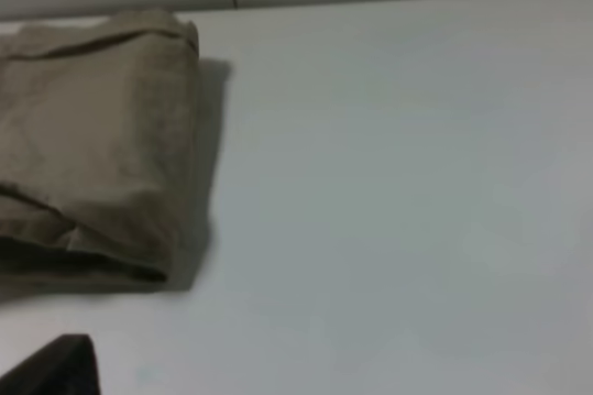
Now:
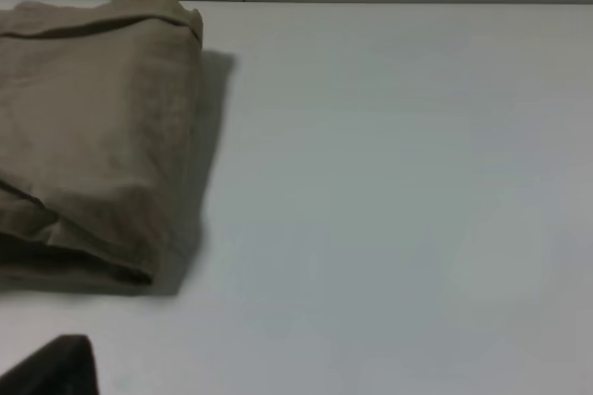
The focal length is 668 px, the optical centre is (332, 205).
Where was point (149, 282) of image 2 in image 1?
[163, 279]
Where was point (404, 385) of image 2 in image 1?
[407, 359]
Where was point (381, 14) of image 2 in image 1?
[368, 12]
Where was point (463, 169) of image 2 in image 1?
[454, 155]
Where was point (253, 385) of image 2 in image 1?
[266, 368]
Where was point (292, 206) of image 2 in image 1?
[293, 200]
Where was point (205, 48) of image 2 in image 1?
[201, 57]
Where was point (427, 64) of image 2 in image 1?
[415, 57]
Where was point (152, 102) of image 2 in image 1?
[155, 112]
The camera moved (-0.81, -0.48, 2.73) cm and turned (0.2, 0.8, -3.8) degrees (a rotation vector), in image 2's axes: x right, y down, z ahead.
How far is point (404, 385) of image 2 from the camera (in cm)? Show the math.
Same point in image 1: (407, 359)
Lens distortion: small
With the camera's turn undone = (407, 359) rotated by (-0.2, -0.8, 3.8) degrees = (387, 366)
Shift in y = 366 − 385 = -19 px
Pixels from centre = 366 − 205 = 161 px
Depth = (focal length × move down − pixels from centre × move ahead) / shift = (668 × (-0.48) − 161 × 2.73) / (-19) = (-320.64 − 439.53) / (-19) = -760.17 / (-19) = 40.0 cm
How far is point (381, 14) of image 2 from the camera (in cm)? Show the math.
Same point in image 1: (368, 12)
Lens distortion: small
With the camera's turn undone = (368, 12) rotated by (-0.2, -0.8, 3.8) degrees = (371, 17)
Shift in x = 371 − 381 = -10 px
Pixels from centre = 371 − 332 = 39 px
Depth = (focal length × move right − pixels from centre × move ahead) / shift = (668 × (-0.81) − 39 × 2.73) / (-10) = (-541.08 − 106.47) / (-10) = -647.55 / (-10) = 64.8 cm
